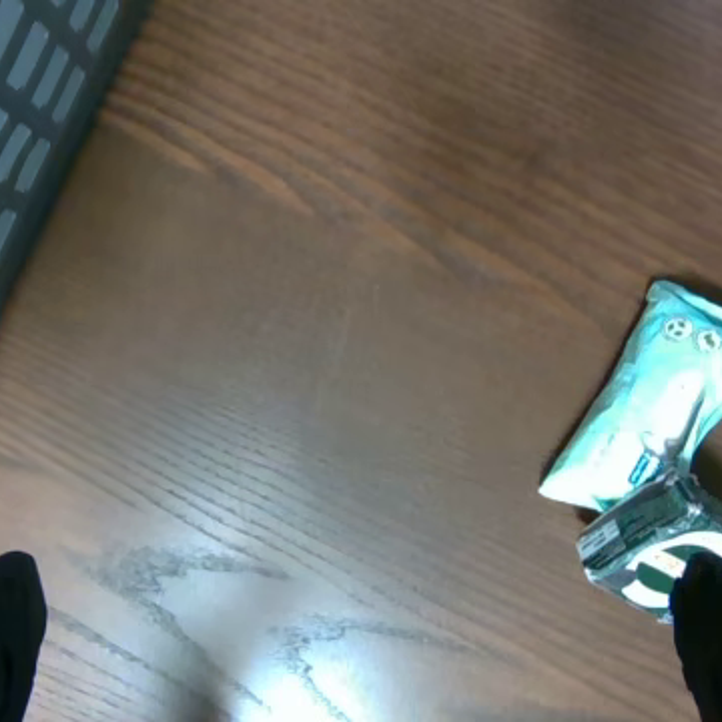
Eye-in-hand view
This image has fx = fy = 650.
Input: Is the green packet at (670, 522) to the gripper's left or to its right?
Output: right
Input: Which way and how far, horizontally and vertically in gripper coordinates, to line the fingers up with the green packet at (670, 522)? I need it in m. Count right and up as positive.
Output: (0.143, -0.119)
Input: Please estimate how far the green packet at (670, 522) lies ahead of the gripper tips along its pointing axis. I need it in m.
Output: 0.158
